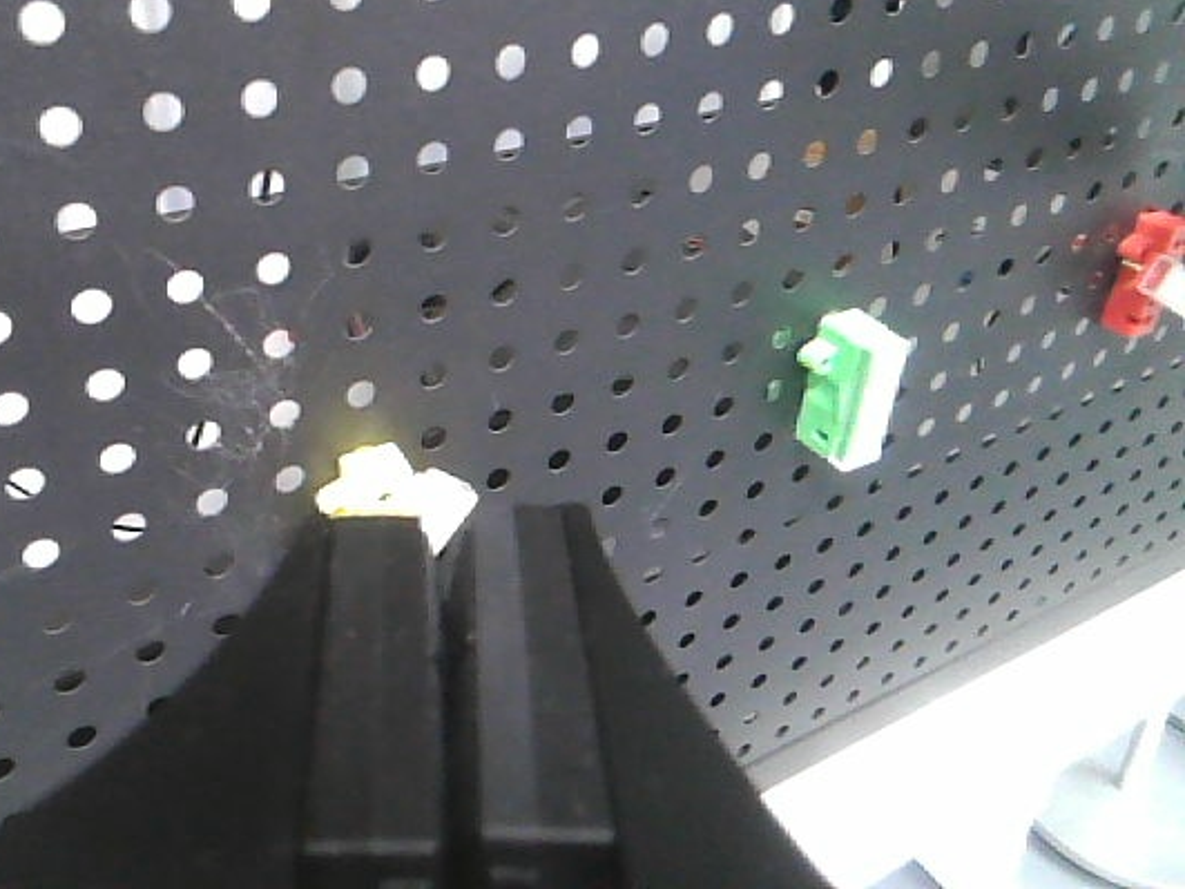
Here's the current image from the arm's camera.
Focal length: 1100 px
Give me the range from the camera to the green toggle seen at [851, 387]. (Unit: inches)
Roughly 10 in.

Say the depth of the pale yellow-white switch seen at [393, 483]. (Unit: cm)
Roughly 22 cm.

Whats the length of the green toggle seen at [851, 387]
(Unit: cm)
Roughly 4 cm.

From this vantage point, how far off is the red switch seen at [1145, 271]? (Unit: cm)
Roughly 31 cm.

